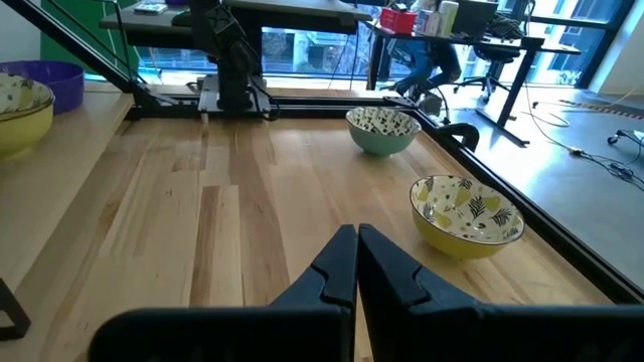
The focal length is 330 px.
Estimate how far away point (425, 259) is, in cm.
35.2
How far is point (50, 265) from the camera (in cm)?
29.2
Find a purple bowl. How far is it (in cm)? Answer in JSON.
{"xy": [67, 86], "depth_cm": 43.0}
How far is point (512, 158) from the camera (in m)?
2.58
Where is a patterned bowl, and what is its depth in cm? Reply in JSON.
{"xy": [25, 95], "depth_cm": 39.1}
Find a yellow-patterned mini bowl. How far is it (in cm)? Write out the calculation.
Pixel: (468, 220)
Opposite edges: (414, 217), (522, 217)
Span in the image = 522 − 414 = 108 px
Real span ≈ 11.9 cm
Depth = focal length × real span ÷ span in the image = 330 × 11.9 ÷ 108 = 36.4 cm
